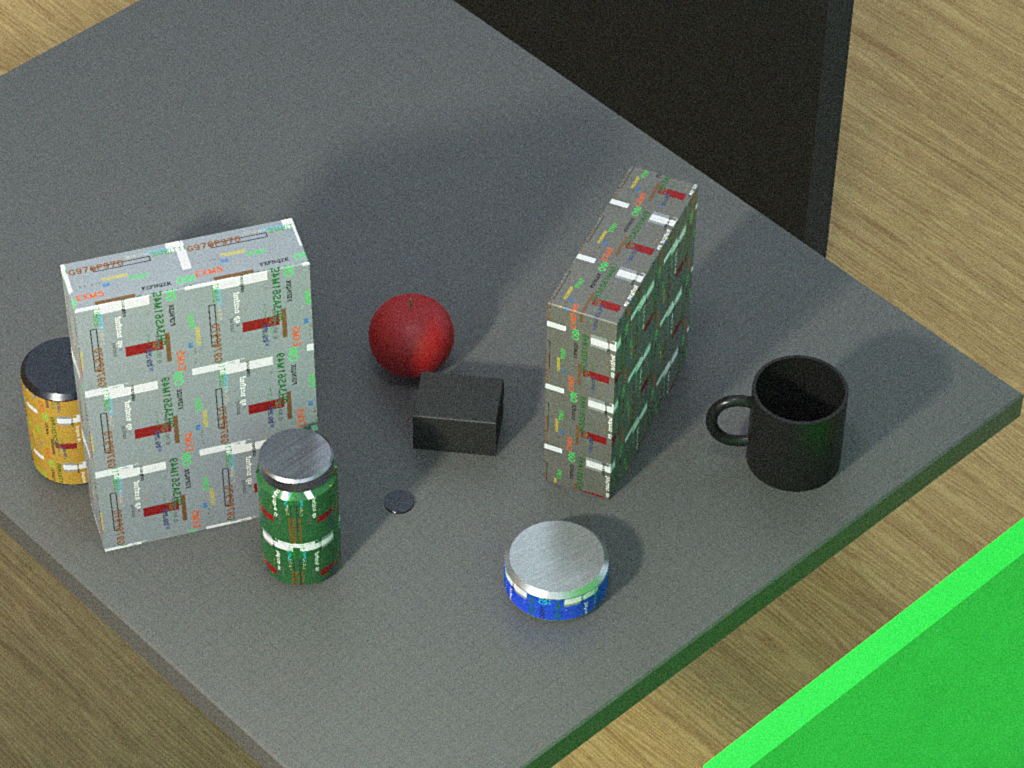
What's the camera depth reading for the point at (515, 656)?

2.55 metres

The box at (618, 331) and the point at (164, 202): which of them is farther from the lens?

the point at (164, 202)

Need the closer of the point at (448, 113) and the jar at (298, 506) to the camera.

the jar at (298, 506)

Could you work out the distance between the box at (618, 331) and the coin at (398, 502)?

0.26 metres

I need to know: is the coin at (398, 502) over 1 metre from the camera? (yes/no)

yes

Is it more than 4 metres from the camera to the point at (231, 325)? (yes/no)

no

